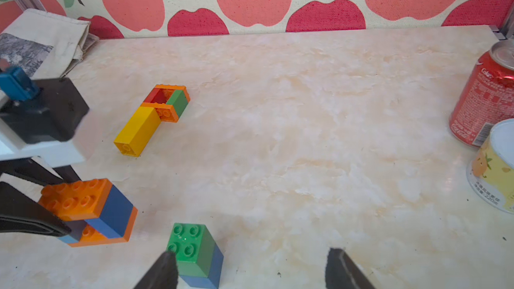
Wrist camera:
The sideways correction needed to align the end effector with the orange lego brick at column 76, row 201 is one hundred fifty-one millimetres to the left.
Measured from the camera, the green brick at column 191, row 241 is two hundred thirty-eight millimetres away.
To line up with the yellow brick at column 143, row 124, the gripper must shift left.
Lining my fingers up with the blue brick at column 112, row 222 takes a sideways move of one hundred twenty-seven millimetres to the left.
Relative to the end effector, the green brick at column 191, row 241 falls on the left.
